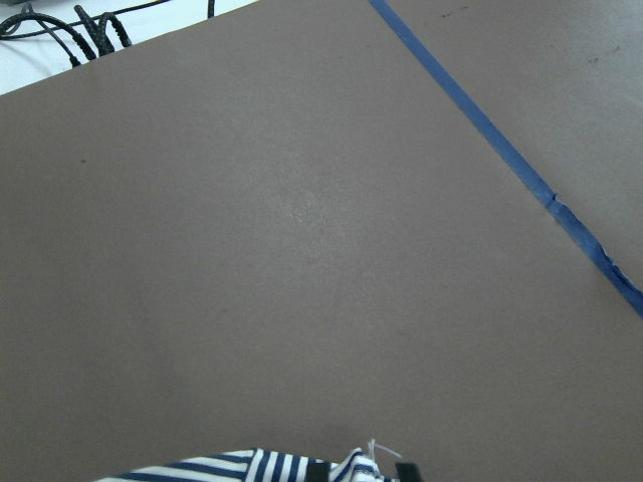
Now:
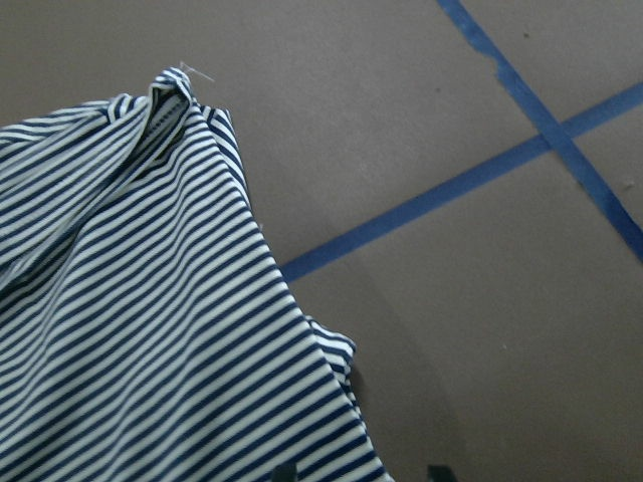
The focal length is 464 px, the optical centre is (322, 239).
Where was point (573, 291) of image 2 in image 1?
out of view
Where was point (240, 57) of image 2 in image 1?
[405, 384]
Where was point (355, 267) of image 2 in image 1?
out of view
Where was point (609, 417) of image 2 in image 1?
out of view
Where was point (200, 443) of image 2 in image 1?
out of view
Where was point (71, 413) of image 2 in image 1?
out of view
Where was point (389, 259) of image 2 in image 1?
out of view
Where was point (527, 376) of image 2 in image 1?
out of view
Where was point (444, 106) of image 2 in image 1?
out of view
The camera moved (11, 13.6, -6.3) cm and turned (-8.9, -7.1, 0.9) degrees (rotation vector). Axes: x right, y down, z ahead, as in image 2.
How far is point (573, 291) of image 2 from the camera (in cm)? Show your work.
Match in image 1: out of view, so can't triangulate
Depth ~ 20.0 cm
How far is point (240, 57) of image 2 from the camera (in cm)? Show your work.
Match in image 1: (405, 384)
Lens distortion: small
With the camera's turn undone = (405, 384) rotated by (8.9, 7.1, -0.9) degrees = (464, 309)
Shift in y = 309 - 57 = 252 px
Pixels from centre = 309 - 239 = 70 px
Depth = (focal length * move down - pixels from centre * move ahead) / shift = (464 * 13.6 - 70 * (-6.3)) / 252 = (6310.4 - (-441)) / 252 = 6751.4 / 252 = 26.8 cm
